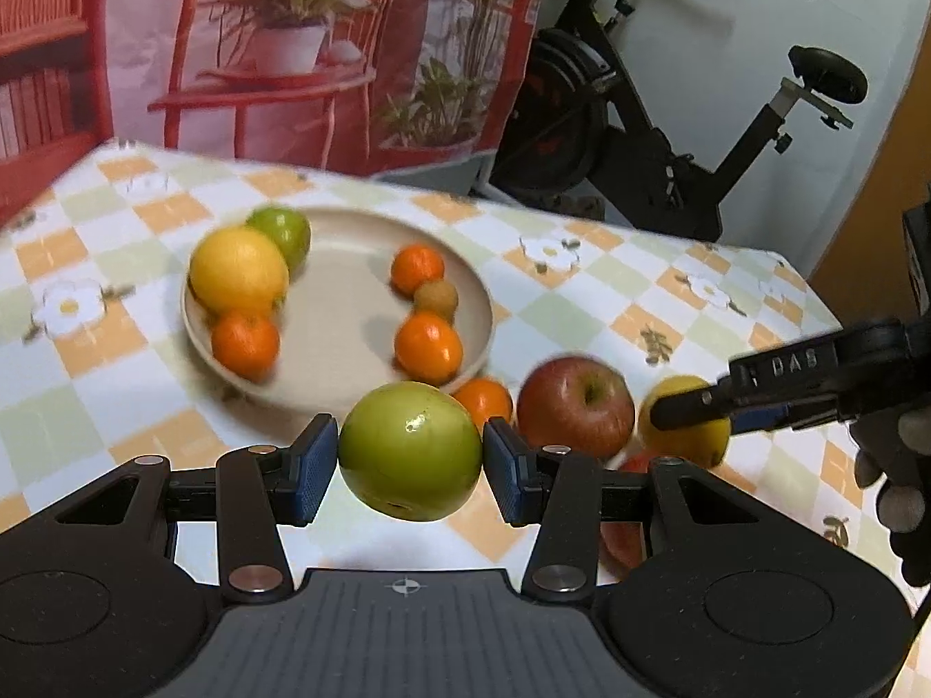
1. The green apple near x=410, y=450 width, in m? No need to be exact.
Around 0.04 m, I'd say.
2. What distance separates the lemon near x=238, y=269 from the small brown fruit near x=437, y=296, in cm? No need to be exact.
Just about 13 cm.
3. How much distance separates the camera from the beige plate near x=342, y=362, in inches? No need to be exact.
Looks like 12 in.
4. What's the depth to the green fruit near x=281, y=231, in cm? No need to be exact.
Estimated at 33 cm.
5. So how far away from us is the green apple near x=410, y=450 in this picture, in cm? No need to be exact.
Close to 14 cm.
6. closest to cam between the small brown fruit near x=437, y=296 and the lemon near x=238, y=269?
The lemon is in front.
